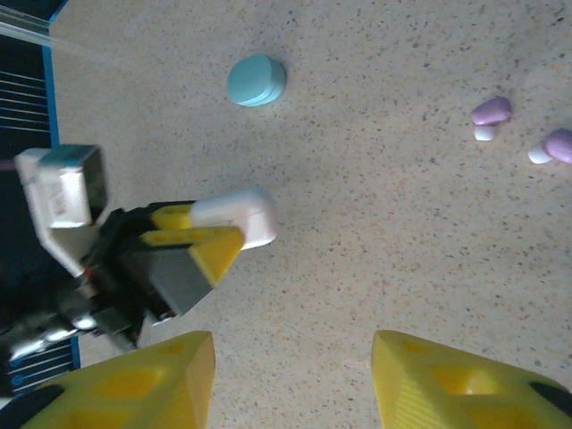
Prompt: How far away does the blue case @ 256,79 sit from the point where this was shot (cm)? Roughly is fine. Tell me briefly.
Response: Seen from the camera, the blue case @ 256,79 lies at a depth of 31 cm.

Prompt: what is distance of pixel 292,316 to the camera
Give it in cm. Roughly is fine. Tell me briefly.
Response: From the viewpoint of this photo, pixel 292,316 is 34 cm away.

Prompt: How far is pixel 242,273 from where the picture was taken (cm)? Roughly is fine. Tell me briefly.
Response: From where the picture was taken, pixel 242,273 is about 38 cm away.

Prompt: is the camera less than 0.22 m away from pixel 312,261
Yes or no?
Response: No.

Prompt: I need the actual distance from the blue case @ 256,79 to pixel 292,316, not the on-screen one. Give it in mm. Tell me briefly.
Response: The estimated distance from pixel 292,316 to the blue case @ 256,79 is 223 mm.

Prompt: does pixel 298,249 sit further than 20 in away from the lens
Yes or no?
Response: No.

